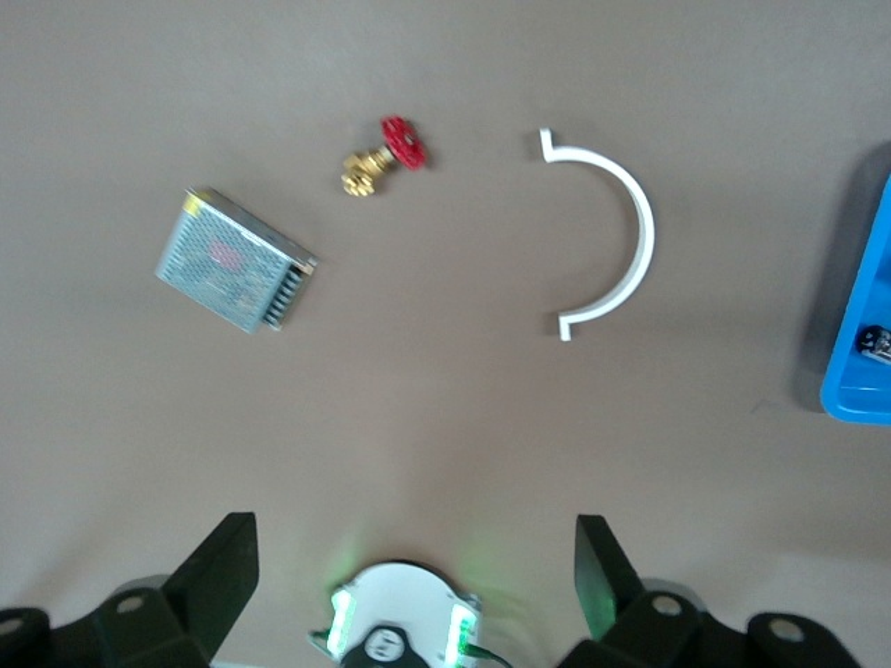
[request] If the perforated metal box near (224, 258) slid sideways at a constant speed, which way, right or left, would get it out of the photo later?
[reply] right
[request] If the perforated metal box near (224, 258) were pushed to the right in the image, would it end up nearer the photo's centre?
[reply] yes
